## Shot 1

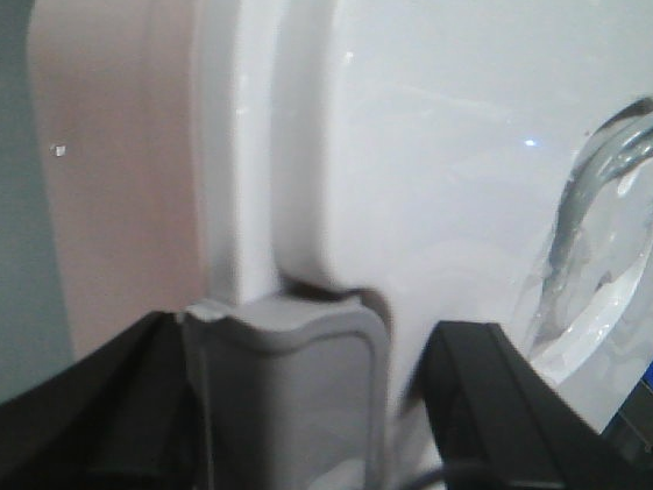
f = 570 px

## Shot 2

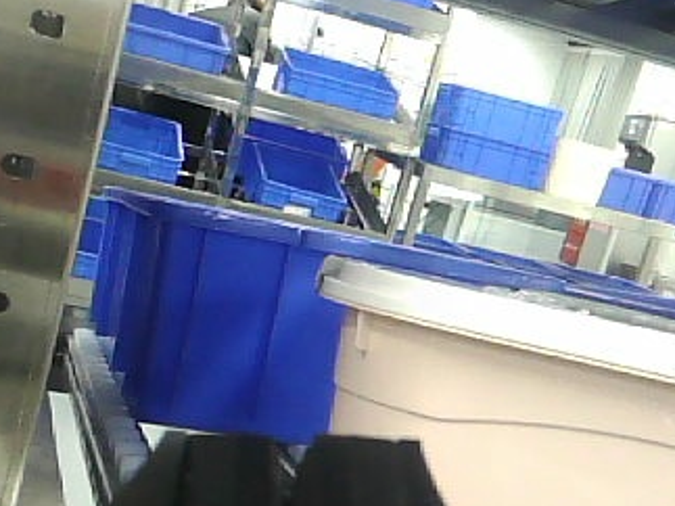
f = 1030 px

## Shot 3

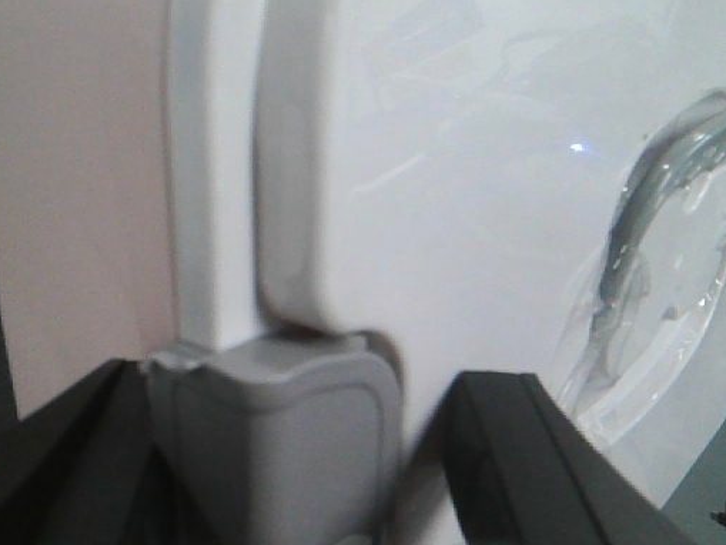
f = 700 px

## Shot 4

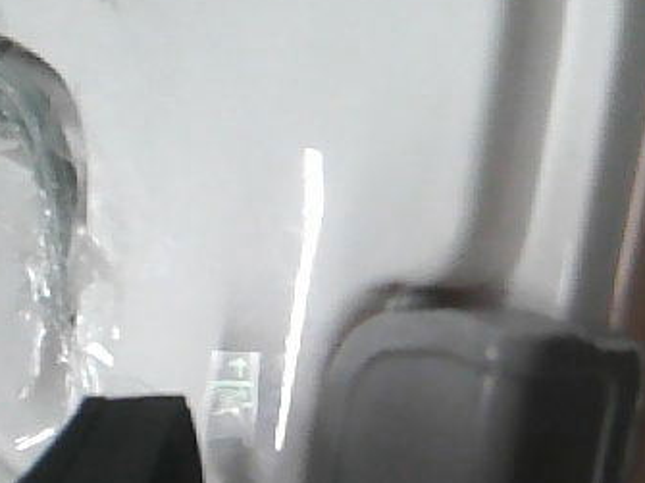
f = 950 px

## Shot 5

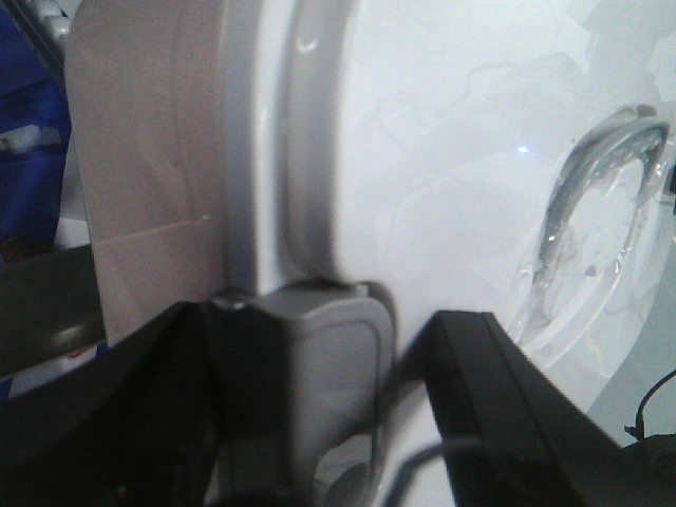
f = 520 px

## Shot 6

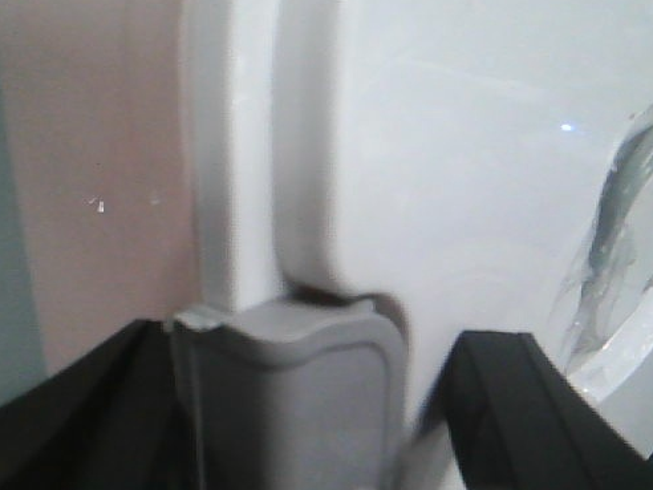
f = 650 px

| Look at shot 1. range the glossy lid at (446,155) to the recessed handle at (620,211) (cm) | 11.8 |
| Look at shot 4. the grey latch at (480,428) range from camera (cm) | 8.8 |
